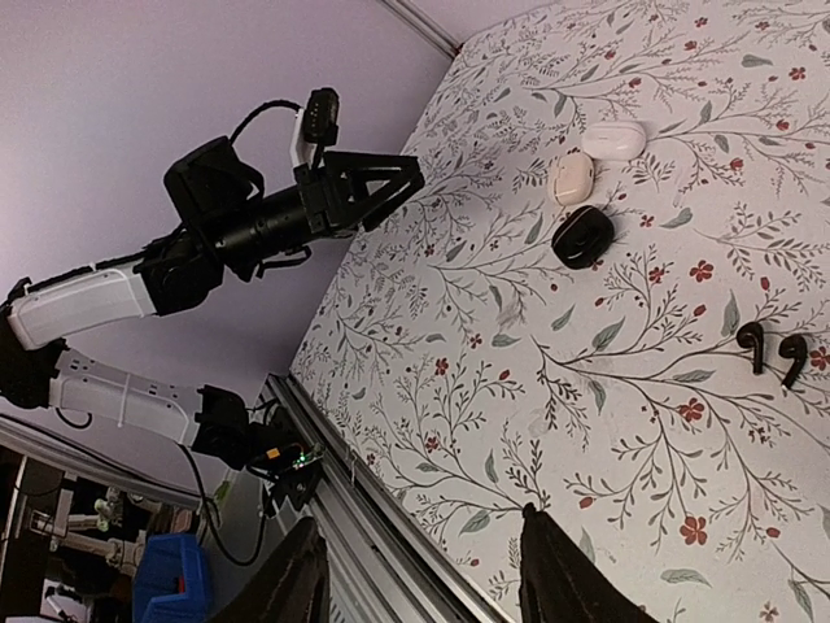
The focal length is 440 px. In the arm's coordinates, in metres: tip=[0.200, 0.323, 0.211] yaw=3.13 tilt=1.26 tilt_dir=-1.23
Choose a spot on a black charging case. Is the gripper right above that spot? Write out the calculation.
Black charging case: pixel (584, 236)
Going straight down, the gripper lands at: (680, 541)
Offset right in the image ≈ 0.001 m
Offset up in the image ≈ 0.230 m
Image right, in the arm's axes = (cos(yaw), sin(yaw)) = (cos(3.13), sin(3.13)) = (-1.000, 0.012)
Image up, in the arm's axes = (-sin(yaw), cos(yaw)) = (-0.012, -1.000)
Move = offset right × image right + offset up × image up = 0.001 × (-1.000, 0.012) + 0.230 × (-0.012, -1.000) = (-0.004, -0.230) m
Goal = tip + move = (0.200, 0.323) + (-0.004, -0.230) = (0.196, 0.093) m
Distance to move = √((-0.004)² + (-0.230)²) = 0.230 m
Lined up (within 0.02 m)? 0.230 ≥ 0.02, so no
